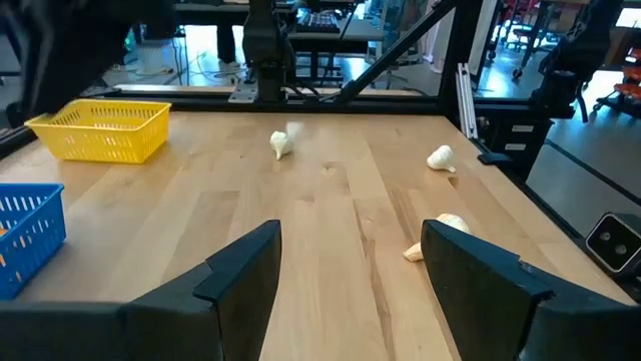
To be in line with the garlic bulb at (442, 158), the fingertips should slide sixteen centimetres right.
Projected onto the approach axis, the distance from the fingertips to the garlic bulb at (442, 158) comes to thirty-six centimetres.
